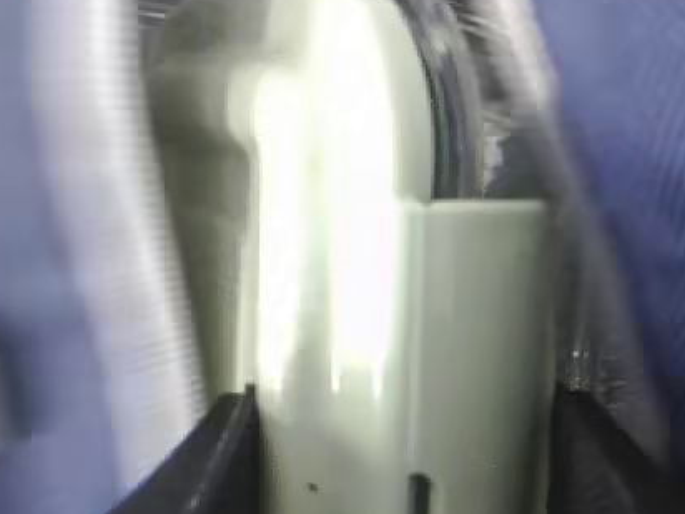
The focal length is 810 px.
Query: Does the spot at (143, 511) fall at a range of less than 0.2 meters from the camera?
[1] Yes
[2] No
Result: 1
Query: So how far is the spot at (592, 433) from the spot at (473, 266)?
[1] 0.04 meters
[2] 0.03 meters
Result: 2
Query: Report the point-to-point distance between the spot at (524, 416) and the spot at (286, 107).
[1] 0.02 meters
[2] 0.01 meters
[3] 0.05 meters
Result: 3
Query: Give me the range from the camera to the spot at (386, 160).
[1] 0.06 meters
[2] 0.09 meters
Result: 2
